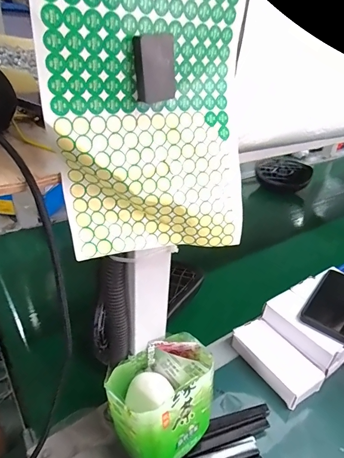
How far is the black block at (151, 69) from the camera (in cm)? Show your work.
Edges: (150, 34), (155, 103)
Actual span: about 4.6 cm
Apparent span = sqrt((155 - 150)^2 + (103 - 34)^2) = 69 px
Focal length: about 330 px
Depth = focal length * actual span / apparent span = 330 * 4.6 / 69 = 22.0 cm
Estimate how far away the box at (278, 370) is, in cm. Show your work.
Edges: (245, 324), (310, 395)
Actual span: about 14.4 cm
Apparent span = sqrt((310 - 245)^2 + (395 - 324)^2) = 96 px
Depth = focal length * actual span / apparent span = 330 * 14.4 / 96 = 49.5 cm
